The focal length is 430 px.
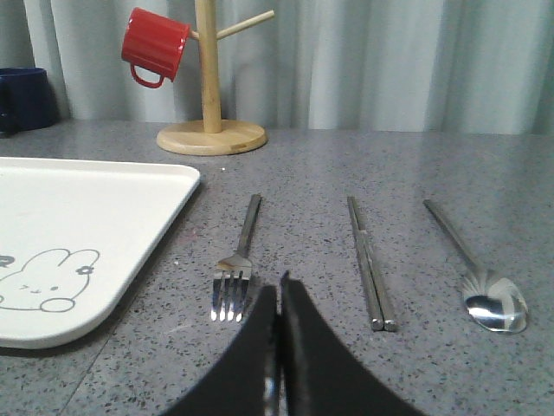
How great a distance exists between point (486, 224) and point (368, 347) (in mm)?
200

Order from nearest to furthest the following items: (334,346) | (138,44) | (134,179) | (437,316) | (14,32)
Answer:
(334,346), (437,316), (134,179), (138,44), (14,32)

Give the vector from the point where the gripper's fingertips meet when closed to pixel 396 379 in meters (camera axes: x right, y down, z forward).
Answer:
(0.058, 0.058, 0.098)

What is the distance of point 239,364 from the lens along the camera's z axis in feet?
0.248

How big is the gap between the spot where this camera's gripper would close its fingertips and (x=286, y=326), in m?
0.028

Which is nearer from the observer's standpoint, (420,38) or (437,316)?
(437,316)

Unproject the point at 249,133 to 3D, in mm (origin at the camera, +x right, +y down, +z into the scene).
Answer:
(-34, -88, 585)

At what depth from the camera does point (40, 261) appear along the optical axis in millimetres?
308

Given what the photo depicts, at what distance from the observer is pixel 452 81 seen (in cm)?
63.1

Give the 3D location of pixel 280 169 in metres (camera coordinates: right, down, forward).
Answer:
(0.008, -0.033, 0.493)

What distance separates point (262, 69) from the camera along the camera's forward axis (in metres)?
0.638

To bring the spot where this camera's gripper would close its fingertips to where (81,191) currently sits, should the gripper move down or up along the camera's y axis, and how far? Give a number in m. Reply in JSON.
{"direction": "up", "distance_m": 0.039}

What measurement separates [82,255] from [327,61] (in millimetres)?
442

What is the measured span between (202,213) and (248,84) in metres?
0.325

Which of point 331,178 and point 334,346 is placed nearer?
point 334,346

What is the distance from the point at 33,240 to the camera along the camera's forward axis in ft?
1.099

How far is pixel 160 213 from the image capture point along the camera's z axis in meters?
0.382

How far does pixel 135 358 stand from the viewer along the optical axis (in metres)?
0.226

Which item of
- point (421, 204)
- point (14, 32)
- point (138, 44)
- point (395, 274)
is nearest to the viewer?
point (395, 274)

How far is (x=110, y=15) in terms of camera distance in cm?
64.0

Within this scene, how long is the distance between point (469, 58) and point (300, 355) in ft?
2.113

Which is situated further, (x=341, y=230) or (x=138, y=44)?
(x=138, y=44)

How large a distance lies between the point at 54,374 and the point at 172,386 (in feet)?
0.199

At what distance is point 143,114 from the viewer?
0.699m

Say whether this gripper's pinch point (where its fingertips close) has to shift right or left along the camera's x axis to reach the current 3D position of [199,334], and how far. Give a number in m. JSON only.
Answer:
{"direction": "left", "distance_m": 0.045}

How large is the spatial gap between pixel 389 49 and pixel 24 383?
0.581 metres

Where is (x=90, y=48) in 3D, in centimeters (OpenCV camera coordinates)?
(-27.9, -22.6, 65.3)
